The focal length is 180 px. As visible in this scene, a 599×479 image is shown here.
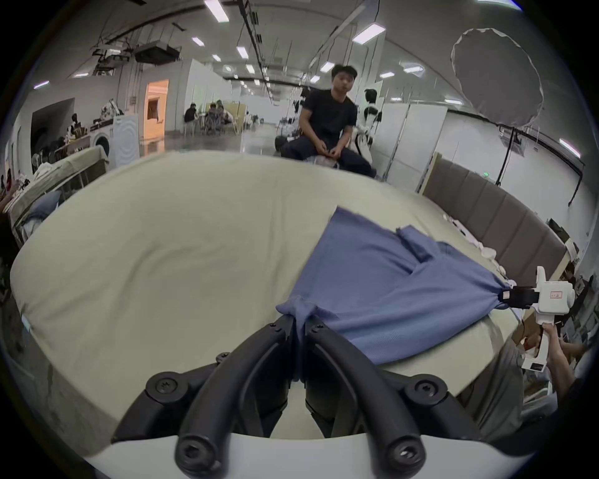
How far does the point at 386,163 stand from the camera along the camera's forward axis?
3.212 metres

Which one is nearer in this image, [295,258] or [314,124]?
[295,258]

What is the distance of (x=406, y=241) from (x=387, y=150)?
147.12 inches

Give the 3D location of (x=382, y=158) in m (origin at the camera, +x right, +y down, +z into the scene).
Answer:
(1.811, -1.789, 3.338)

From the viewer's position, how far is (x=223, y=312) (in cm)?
18.7

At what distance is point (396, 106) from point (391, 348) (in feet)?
14.231

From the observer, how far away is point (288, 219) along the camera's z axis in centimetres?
39.3

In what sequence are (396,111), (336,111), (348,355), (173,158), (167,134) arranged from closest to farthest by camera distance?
(348,355) < (173,158) < (336,111) < (396,111) < (167,134)

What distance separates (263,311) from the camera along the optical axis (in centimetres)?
20.2

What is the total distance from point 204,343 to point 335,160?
4.967 feet

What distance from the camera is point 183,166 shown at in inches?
23.58

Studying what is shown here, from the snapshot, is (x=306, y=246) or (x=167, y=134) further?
(x=167, y=134)

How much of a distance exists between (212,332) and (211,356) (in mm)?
28

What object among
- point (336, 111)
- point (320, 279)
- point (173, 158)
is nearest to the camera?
point (320, 279)

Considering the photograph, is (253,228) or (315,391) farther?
(253,228)

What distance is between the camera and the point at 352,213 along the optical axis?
1.443 feet

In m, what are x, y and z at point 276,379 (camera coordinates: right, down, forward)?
(-0.012, 0.070, 0.071)

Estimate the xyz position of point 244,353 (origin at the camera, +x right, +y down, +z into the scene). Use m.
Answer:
(-0.024, 0.049, 0.064)

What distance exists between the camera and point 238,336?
0.555 ft

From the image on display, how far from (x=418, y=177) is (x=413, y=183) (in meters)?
0.141

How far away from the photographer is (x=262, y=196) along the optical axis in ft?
1.540

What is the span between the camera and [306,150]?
1.231 meters

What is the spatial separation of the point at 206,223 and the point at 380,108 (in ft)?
15.748
